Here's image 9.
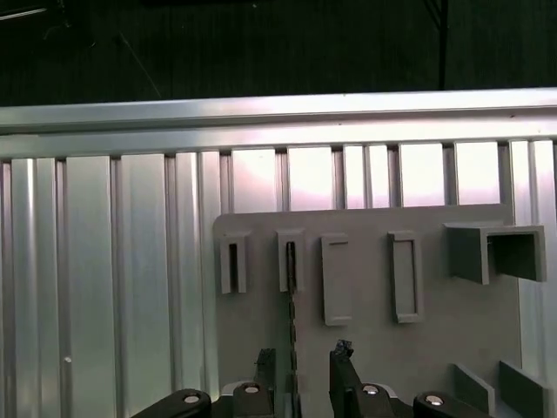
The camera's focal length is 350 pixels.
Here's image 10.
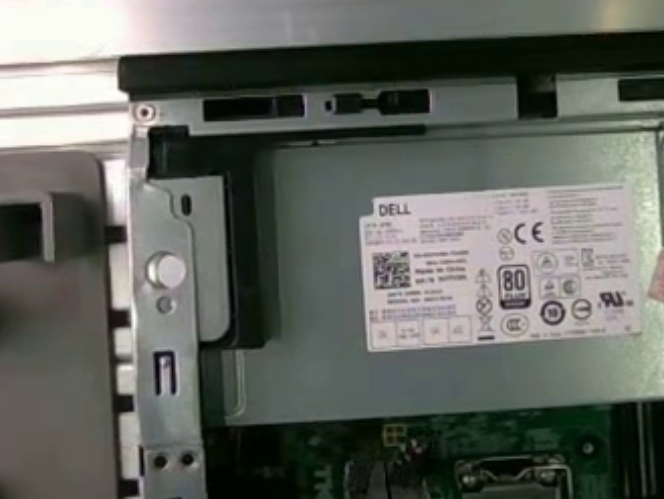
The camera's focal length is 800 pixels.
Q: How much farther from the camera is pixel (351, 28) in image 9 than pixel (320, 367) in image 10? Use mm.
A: 866 mm.
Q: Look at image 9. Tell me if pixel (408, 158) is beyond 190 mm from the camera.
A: Yep.
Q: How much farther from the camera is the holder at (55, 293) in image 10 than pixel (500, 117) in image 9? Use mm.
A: 129 mm.
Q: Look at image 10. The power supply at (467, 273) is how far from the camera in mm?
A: Approx. 223 mm.
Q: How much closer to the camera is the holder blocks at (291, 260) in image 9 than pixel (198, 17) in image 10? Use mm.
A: 156 mm.
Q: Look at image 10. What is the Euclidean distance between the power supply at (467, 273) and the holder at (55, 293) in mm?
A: Approx. 225 mm.
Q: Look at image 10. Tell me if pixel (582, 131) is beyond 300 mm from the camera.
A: Nope.
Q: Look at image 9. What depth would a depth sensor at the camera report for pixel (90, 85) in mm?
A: Approx. 1089 mm.
